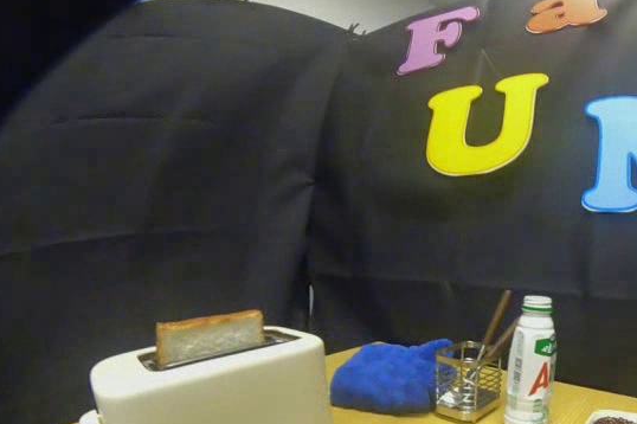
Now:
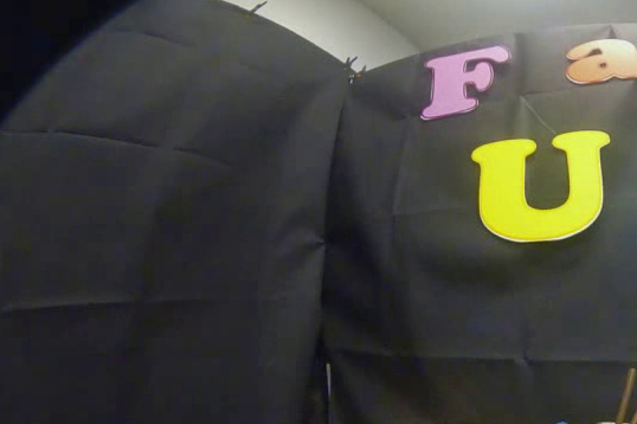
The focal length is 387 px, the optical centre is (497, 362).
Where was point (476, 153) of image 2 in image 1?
[432, 100]
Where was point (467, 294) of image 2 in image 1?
[410, 225]
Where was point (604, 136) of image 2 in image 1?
[543, 77]
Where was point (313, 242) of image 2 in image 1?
[303, 182]
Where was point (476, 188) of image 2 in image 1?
[427, 131]
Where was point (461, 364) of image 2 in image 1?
[400, 288]
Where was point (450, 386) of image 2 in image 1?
[390, 306]
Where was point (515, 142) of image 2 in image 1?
[466, 88]
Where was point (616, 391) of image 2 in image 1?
hidden
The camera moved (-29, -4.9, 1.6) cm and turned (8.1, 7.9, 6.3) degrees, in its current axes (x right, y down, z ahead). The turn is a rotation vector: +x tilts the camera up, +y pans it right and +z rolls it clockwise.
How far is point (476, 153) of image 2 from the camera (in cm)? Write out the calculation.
In image 1: (432, 100)
Lens distortion: too large to triangulate
Depth by eye ≈ 79.1 cm
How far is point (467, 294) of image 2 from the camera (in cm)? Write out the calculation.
In image 1: (410, 225)
Lens distortion: too large to triangulate
Depth by eye ≈ 83.4 cm
